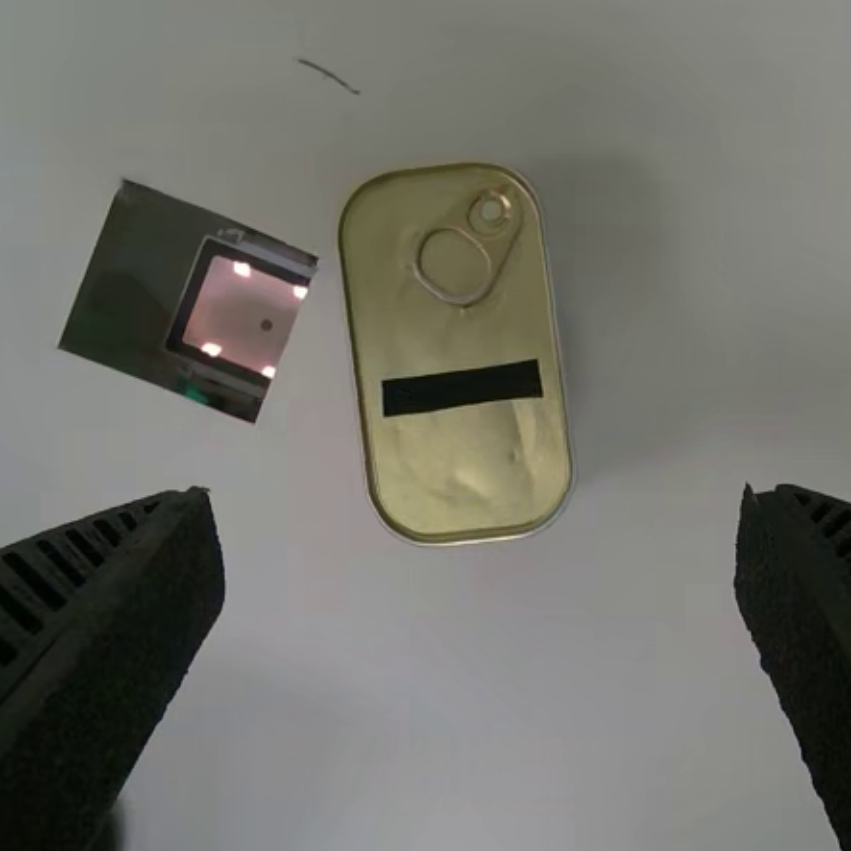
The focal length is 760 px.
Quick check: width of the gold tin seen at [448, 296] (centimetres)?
5.4 cm

